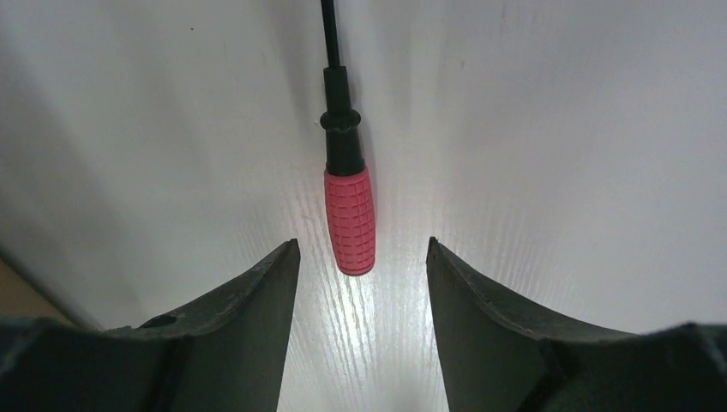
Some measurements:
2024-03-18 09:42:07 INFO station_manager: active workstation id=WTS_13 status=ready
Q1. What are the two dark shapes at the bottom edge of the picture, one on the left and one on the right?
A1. Gripper fingers

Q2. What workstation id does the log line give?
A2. The log line gives the workstation id as WTS_13.

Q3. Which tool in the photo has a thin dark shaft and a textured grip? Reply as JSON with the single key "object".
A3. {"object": "screwdriver"}

Q4. How far is pixel column 644, row 241 from where the picture was taken? Use cm. Return JSON.
A4. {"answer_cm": 19.8}

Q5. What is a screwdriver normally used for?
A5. Turning screws

